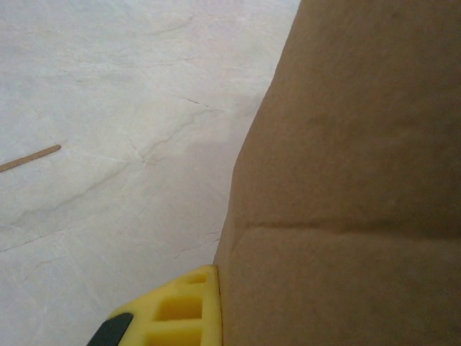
### Would you say the small wooden stick at (13, 163) is closer to the viewer than the cardboard at (338, 252), or farther from the viewer?
farther

### right or left: where does the cardboard at (338, 252) have to go to get to the small wooden stick at (13, 163)?
left

### Relative to the photo, should the cardboard at (338, 252) be pushed down or up so it arrives at the small wooden stick at (13, 163)?
up

